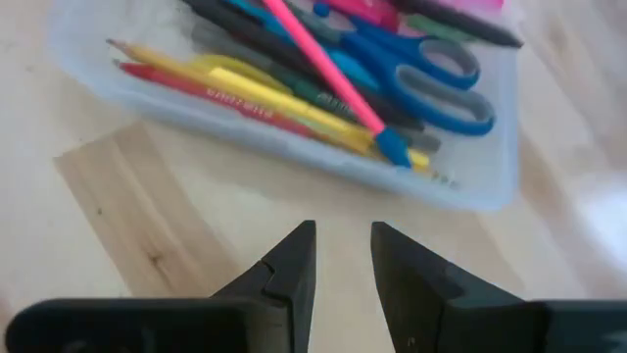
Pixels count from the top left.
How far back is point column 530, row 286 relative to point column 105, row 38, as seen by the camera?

Estimated 4.9 cm.

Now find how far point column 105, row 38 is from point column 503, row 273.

roughly 26.0 cm

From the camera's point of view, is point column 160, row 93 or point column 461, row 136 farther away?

Point column 461, row 136 is deeper.

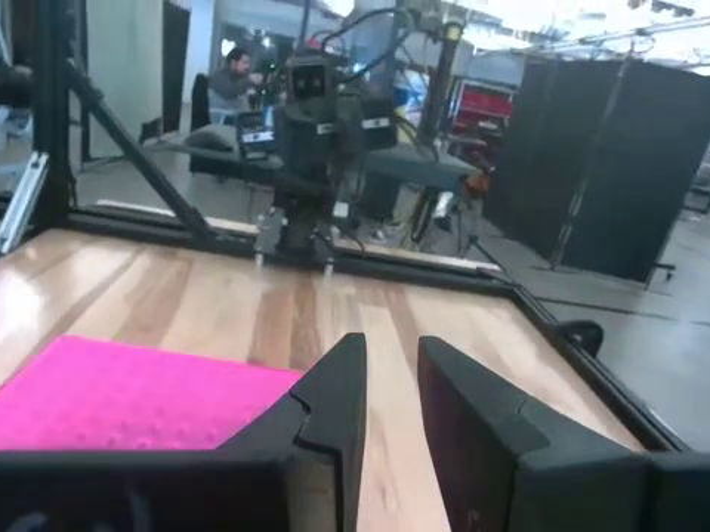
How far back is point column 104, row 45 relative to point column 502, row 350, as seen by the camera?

Estimated 363.1 cm.

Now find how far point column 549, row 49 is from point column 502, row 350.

roughly 484.4 cm

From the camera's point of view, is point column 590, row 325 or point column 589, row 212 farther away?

Point column 589, row 212 is deeper.

